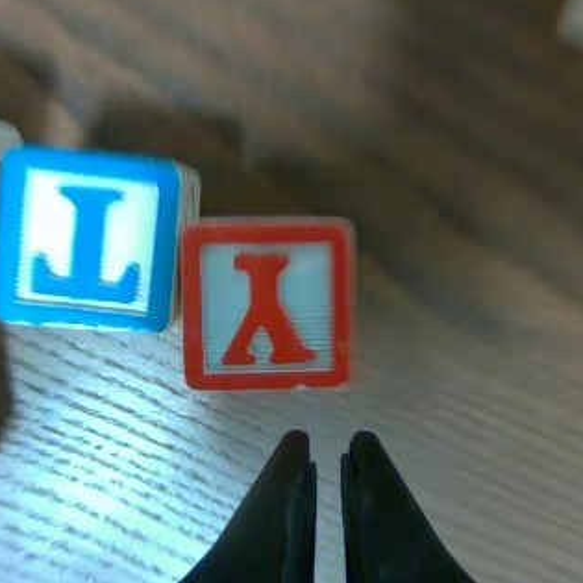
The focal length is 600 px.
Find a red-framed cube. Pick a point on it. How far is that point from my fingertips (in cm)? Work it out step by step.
Where the fingertips would meet: at (318, 466), depth ≈ 9.5 cm
Red-framed cube: at (265, 265), depth ≈ 10.5 cm
Forward = object depth - fingertip depth = 10.5 - 9.5 = 1.0 cm
Right of the fingertips ≈ -0.9 cm
Down from the fingertips ≈ -3.2 cm
Straight-line distance = √(forward² + right² + down²) = √(1.0² + (-0.9)² + (-3.2)²) = 3.5 cm
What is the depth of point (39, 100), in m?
0.129
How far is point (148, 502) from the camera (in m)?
0.137
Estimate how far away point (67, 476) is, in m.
0.135
